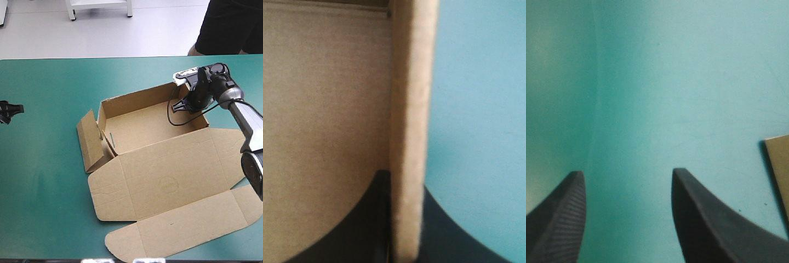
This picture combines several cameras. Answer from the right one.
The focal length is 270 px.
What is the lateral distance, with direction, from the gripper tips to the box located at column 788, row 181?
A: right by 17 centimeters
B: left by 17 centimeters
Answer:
A
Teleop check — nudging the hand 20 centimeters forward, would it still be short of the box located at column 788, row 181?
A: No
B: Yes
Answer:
A
